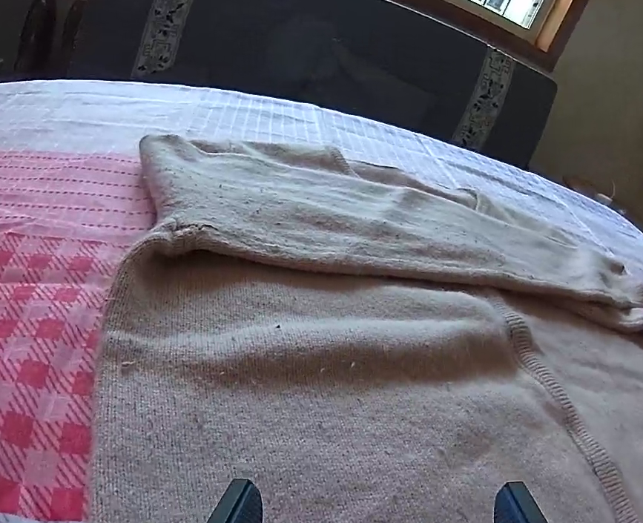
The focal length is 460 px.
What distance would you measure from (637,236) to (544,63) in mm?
1112

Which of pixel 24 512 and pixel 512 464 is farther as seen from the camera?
pixel 512 464

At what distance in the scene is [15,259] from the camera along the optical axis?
216 mm

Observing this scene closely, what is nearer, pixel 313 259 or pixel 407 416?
pixel 407 416

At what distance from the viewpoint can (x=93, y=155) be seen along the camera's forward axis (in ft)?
1.109

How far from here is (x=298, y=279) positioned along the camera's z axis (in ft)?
0.828

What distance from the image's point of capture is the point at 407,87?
4.387 ft

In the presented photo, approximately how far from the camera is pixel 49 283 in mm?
209

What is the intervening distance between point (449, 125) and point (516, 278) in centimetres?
123.2

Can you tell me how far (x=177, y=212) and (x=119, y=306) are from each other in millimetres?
74

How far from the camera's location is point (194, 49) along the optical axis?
3.955 feet

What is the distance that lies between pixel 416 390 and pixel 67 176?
0.285m

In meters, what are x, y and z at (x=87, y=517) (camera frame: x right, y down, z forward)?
(-0.081, 0.078, 0.119)

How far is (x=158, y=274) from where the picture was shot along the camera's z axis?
8.66 inches

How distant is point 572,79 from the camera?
1568 mm

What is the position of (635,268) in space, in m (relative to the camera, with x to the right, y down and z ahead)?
(0.447, -0.013, 0.550)

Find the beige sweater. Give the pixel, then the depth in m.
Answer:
[374,400], 0.192 m

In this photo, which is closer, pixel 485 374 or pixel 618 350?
pixel 485 374
